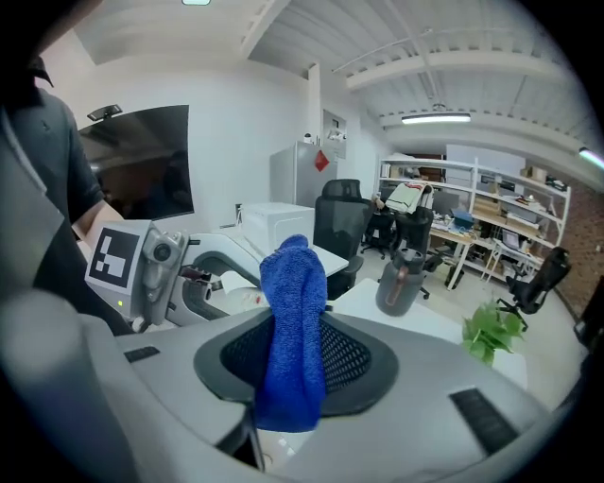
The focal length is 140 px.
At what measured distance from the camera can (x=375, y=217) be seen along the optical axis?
2108 mm

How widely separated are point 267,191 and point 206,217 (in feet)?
2.329

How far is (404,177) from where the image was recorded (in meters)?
2.732

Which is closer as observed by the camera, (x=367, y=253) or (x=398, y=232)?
(x=398, y=232)

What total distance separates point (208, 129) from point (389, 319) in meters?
1.864

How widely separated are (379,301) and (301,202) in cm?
100.3

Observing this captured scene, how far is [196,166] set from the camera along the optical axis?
1.044 metres

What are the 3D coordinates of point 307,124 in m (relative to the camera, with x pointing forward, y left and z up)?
(1.554, -0.083, 1.535)

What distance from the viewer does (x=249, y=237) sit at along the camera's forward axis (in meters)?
0.911

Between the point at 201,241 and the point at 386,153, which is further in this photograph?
the point at 386,153

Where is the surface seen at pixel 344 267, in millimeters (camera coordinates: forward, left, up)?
(770, -236, -147)

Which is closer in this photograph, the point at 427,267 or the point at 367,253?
the point at 427,267

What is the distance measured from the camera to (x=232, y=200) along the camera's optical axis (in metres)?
1.348

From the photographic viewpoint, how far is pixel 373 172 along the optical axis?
267.5 cm

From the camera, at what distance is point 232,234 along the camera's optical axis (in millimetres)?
1117

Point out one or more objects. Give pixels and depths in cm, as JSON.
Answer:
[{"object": "cloth", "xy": [291, 320], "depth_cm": 9.5}]

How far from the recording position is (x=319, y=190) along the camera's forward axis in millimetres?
1309

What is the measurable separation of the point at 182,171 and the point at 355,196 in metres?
1.197
